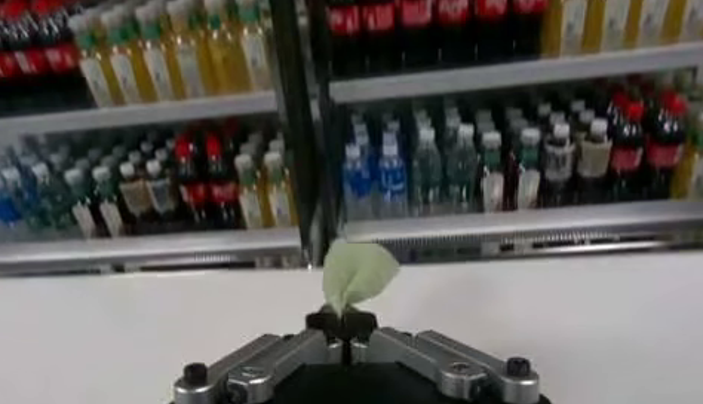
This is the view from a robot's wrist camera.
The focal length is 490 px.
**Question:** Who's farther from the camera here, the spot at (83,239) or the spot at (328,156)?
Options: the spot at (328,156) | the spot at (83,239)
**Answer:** the spot at (83,239)

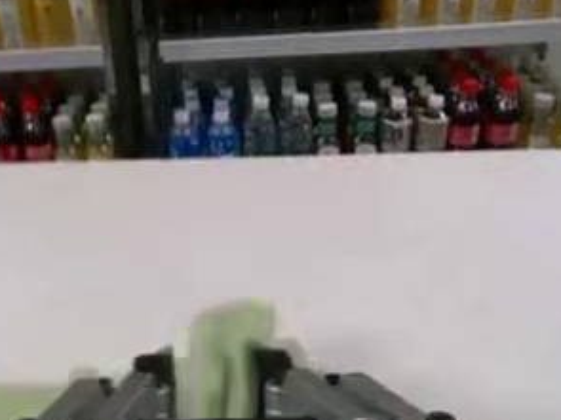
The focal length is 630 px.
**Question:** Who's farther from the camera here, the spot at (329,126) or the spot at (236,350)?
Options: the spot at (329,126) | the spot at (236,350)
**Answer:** the spot at (329,126)

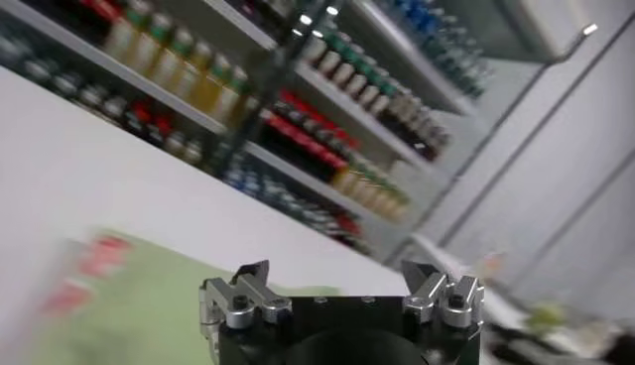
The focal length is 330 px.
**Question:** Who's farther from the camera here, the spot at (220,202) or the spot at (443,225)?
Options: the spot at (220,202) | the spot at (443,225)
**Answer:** the spot at (443,225)

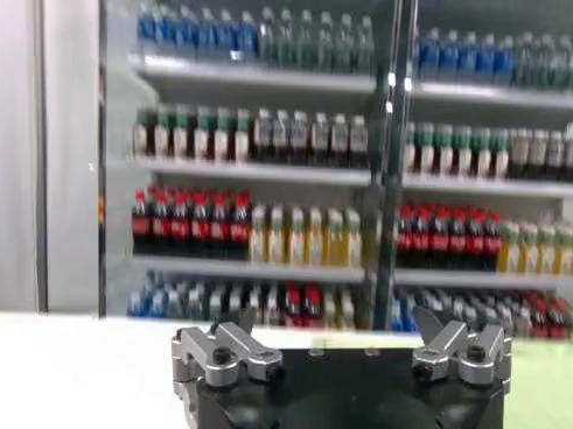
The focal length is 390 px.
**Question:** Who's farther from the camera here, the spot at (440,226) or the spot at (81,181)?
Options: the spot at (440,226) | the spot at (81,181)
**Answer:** the spot at (81,181)

